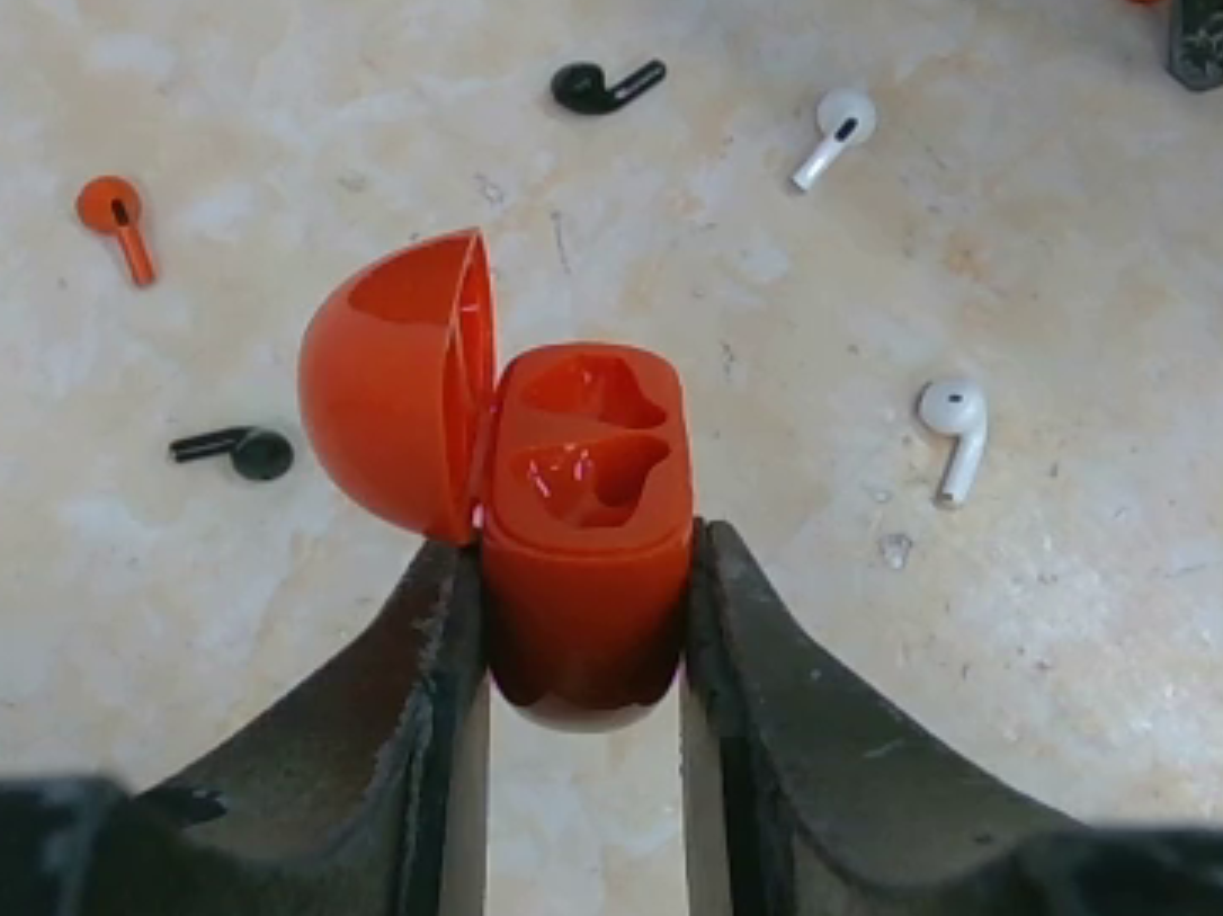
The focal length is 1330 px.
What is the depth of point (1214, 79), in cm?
36.4
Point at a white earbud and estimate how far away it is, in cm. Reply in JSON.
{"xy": [951, 403], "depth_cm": 34.4}
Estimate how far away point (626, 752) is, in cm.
32.2
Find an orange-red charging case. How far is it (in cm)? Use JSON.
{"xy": [552, 461], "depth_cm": 13.2}
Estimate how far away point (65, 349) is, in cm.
35.2
